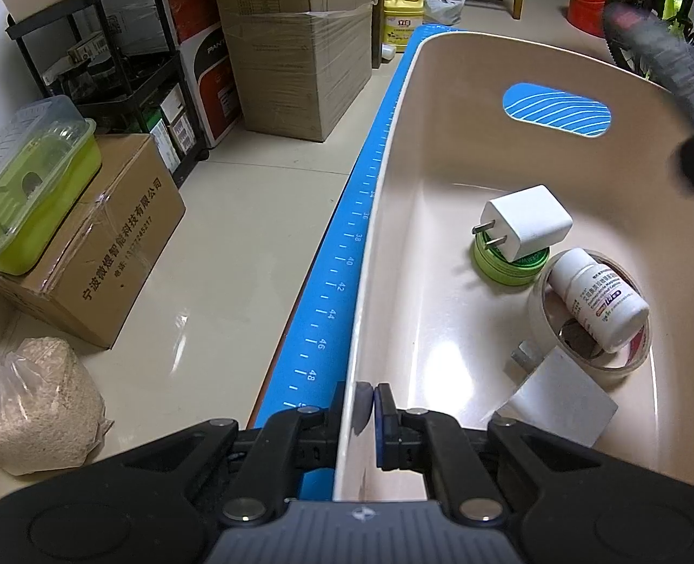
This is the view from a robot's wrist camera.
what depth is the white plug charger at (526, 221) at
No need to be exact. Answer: 0.22 m
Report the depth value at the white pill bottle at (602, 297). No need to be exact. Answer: 0.20 m
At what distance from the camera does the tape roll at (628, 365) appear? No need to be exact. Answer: 0.20 m
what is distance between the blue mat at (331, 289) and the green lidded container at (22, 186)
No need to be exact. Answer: 0.68 m
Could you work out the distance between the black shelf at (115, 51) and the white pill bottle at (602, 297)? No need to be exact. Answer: 0.89 m
